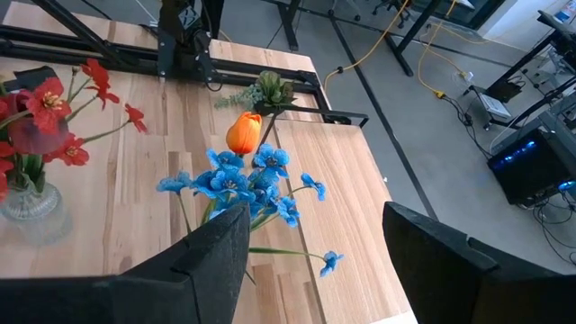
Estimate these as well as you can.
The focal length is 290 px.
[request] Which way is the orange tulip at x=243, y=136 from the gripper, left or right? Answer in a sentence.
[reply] Relative to my fingers, the orange tulip at x=243, y=136 is on my left.
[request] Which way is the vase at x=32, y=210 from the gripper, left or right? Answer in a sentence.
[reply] Relative to my fingers, the vase at x=32, y=210 is on my left.
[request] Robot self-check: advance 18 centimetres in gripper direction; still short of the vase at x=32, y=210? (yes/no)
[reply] yes
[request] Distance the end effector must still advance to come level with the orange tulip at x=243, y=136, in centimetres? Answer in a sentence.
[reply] Projected onto the approach axis, the distance from the fingertips to the orange tulip at x=243, y=136 comes to 18.7 centimetres.
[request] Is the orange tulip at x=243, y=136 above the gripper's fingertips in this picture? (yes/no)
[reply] Yes.
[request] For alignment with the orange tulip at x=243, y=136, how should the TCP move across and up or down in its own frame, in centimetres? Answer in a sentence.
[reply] To center the orange tulip at x=243, y=136 on the tool axis, the gripper moves 6.2 centimetres left and 2.4 centimetres down.
